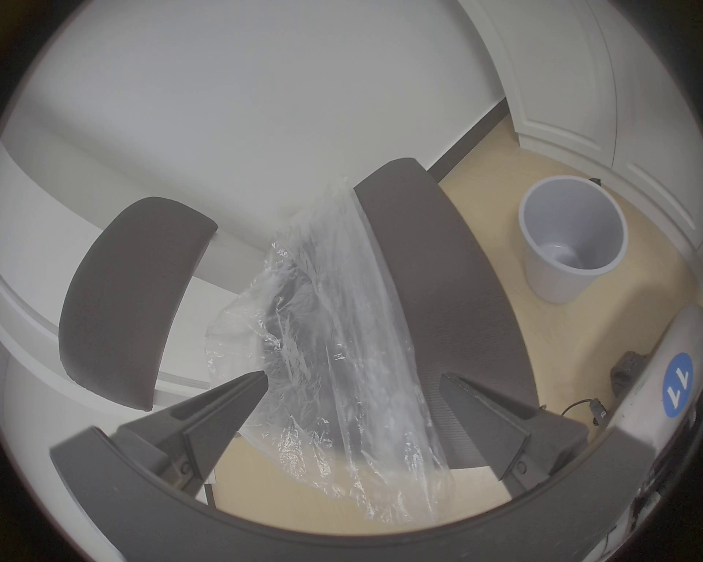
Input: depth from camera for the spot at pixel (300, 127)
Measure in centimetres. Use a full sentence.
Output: The estimated depth of the spot at pixel (300, 127) from the camera is 46.7 cm.
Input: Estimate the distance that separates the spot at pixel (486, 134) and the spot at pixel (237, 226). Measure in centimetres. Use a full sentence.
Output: The 3D distance between the spot at pixel (486, 134) and the spot at pixel (237, 226) comes to 118.2 cm.
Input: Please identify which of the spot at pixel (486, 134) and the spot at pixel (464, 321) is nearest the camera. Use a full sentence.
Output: In the depth comparison of the spot at pixel (486, 134) and the spot at pixel (464, 321), the closer one is the spot at pixel (464, 321).
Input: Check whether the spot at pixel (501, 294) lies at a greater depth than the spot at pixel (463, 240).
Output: No.
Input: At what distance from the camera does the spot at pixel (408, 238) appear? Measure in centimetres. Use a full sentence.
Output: The camera is separated from the spot at pixel (408, 238) by 19.2 cm.
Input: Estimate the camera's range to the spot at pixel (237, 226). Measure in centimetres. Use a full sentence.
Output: The camera is separated from the spot at pixel (237, 226) by 59.2 cm.
